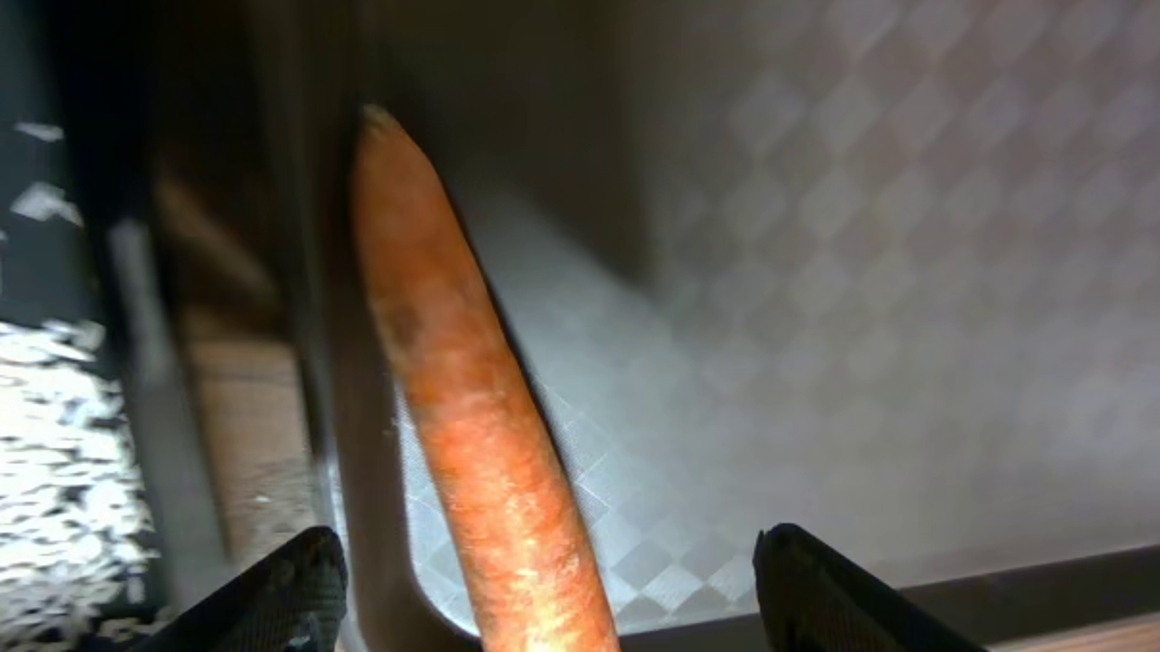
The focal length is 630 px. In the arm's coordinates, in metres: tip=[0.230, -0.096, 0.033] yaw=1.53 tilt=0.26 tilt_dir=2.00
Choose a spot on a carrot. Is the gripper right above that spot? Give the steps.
Carrot: at (503, 489)
Going straight down, the gripper lands at: (524, 492)
Error right in the picture ≈ -0.004 m
Error up in the picture ≈ 0.002 m
Picture right, in the arm's axes = (cos(yaw), sin(yaw)) = (cos(1.53), sin(1.53)) = (0.041, 0.999)
Picture up, in the arm's axes = (-sin(yaw), cos(yaw)) = (-0.999, 0.041)
Move = error right × picture right + error up × picture up = -0.004 × (0.041, 0.999) + 0.002 × (-0.999, 0.041) = (-0.002, -0.004) m
New position = tip + move = (0.230, -0.096) + (-0.002, -0.004) = (0.228, -0.100) m
Length of the move = √((-0.002)² + (-0.004)²) = 0.004 m
Lined up (within 0.02 m)? 0.004 < 0.02, so yes
